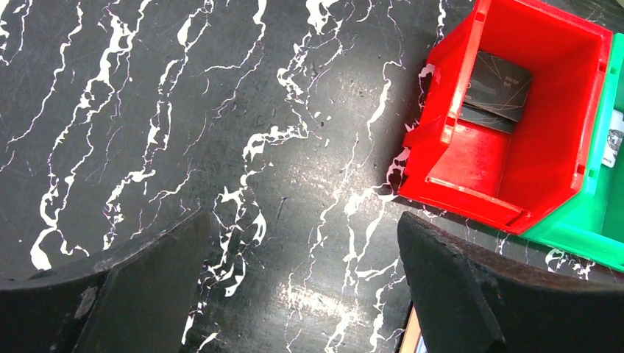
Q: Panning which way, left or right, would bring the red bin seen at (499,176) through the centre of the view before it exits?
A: right
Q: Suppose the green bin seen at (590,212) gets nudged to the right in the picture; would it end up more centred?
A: no
